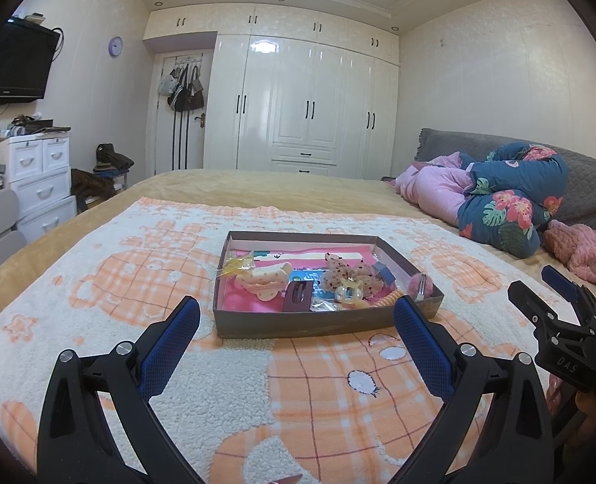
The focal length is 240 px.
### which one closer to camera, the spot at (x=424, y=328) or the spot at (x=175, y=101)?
That's the spot at (x=424, y=328).

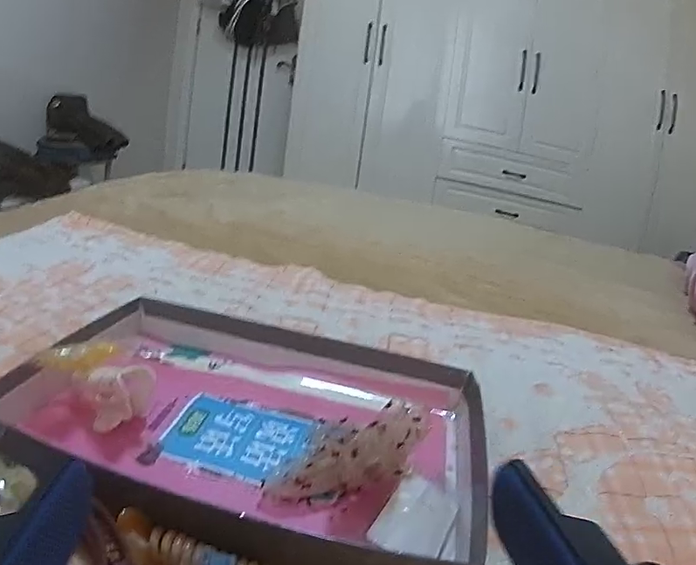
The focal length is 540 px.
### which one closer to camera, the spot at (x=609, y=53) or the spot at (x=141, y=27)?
That's the spot at (x=609, y=53).

